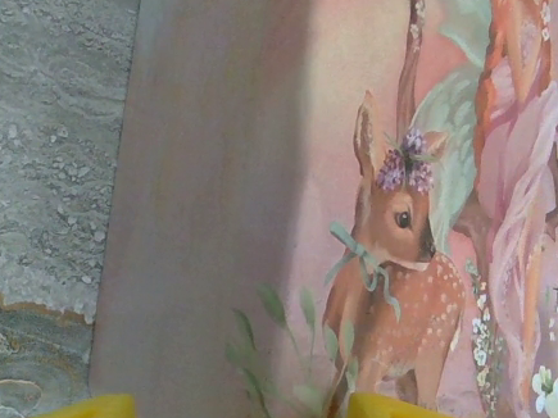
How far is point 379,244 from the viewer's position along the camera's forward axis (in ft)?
0.32

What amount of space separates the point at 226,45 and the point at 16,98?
6.7cm

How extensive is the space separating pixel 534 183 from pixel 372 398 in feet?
0.29

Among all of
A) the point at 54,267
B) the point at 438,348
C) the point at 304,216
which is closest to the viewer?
the point at 304,216

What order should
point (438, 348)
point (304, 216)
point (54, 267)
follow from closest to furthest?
point (304, 216) < point (438, 348) < point (54, 267)

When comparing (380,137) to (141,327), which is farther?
(141,327)

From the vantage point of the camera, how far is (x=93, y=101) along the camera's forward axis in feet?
0.48

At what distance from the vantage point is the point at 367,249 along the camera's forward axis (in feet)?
0.32

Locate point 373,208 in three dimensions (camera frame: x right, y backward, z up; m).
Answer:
(0.018, -0.097, 0.000)

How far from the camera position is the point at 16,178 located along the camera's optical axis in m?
0.13

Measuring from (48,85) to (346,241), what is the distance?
10.0 centimetres

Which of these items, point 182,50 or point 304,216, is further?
point 182,50

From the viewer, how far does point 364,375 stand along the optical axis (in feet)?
0.32

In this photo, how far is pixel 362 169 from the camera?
95 millimetres

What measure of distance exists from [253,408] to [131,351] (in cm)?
5.2

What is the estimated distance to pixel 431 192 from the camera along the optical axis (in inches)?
4.33

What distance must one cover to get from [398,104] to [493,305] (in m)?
0.06

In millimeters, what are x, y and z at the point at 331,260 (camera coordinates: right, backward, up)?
(9, -90, -9)

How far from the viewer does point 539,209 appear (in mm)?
146

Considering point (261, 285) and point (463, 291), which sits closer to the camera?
point (261, 285)

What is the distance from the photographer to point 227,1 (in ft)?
0.35

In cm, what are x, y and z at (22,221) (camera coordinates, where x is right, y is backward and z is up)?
(-7.1, -13.4, -0.3)

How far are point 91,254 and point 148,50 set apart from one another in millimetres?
62
